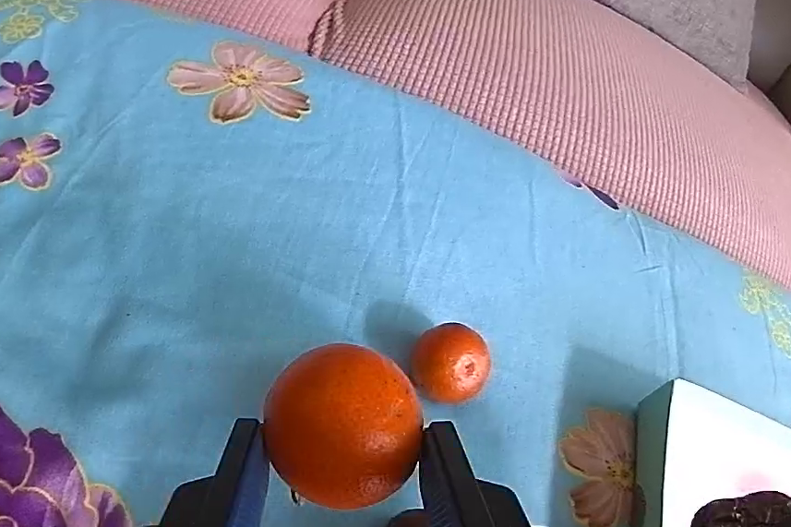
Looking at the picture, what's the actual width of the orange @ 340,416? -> 0.033 metres
